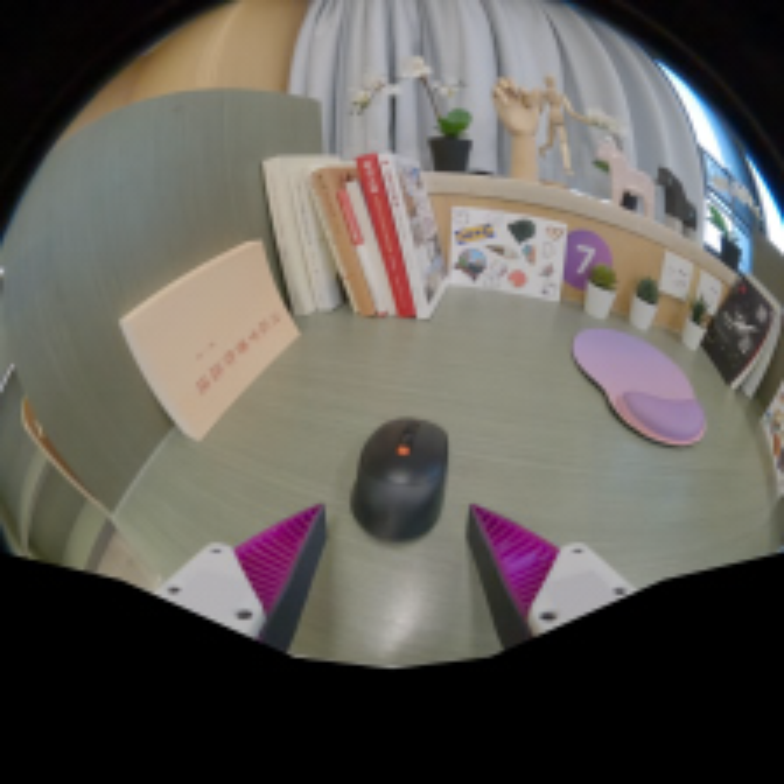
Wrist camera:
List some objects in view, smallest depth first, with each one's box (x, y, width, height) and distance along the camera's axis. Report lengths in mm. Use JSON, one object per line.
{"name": "black computer mouse", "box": [350, 416, 98, 123], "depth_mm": 195}
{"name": "beige booklet", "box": [119, 242, 182, 199], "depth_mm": 273}
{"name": "book", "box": [357, 154, 59, 164], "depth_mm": 313}
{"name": "book", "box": [262, 158, 53, 157], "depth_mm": 325}
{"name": "book", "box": [308, 164, 70, 154], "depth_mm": 328}
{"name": "book", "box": [340, 182, 52, 133], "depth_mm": 347}
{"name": "book", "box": [378, 154, 70, 164], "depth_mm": 368}
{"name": "small potted plant", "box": [584, 266, 32, 52], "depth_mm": 413}
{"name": "sticker sheet", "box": [452, 206, 115, 95], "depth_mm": 482}

